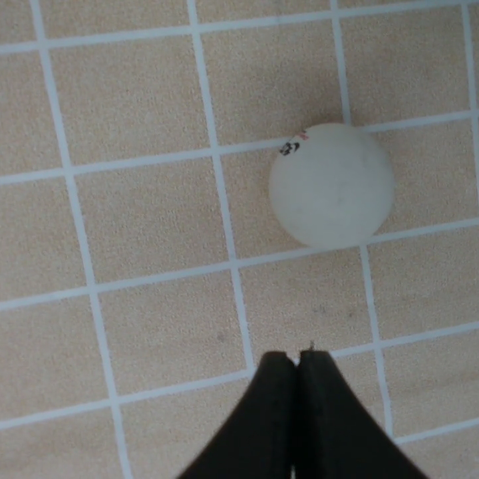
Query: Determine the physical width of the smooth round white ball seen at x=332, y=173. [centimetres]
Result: I'd say 3.8 cm.
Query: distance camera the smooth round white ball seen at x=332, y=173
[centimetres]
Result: Close to 17.3 cm.
